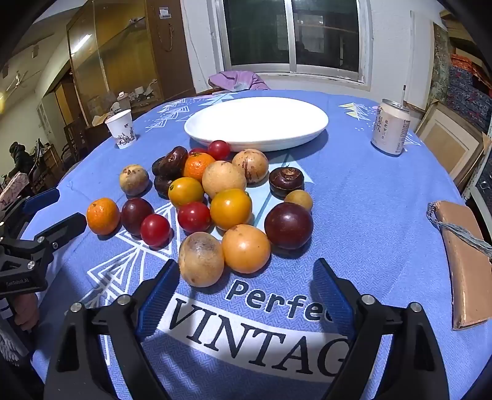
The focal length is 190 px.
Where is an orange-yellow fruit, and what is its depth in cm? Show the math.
Position in the image: (246, 248)
Endpoints: (241, 224), (251, 273)
Size in the image = √((251 - 241)² + (273 - 224)²) = 50 px
Physical size ≈ 3.8 cm
Distance from the camera = focal length × physical size / size in the image = 190 × 3.8 / 50 = 14.4 cm
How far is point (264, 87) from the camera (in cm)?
94.5
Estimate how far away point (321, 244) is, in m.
0.156
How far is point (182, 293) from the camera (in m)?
0.137
